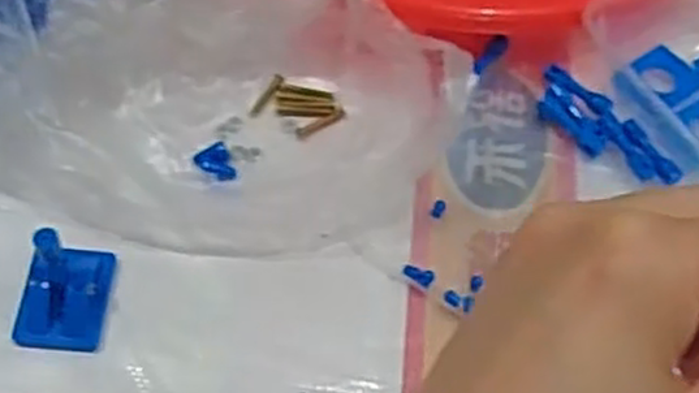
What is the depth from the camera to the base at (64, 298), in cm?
37.4
